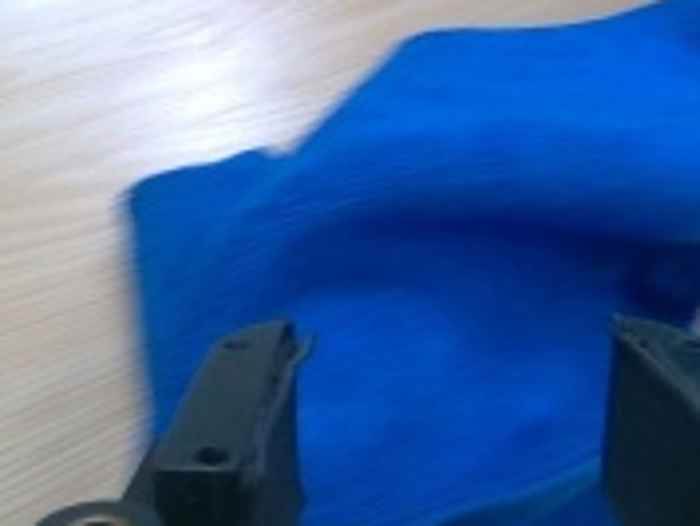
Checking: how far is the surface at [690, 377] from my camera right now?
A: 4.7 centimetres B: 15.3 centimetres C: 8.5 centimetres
C
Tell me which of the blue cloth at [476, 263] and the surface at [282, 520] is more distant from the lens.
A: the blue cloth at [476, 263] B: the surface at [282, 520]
A
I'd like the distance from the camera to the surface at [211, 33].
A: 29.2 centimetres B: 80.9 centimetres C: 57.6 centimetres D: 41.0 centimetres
A
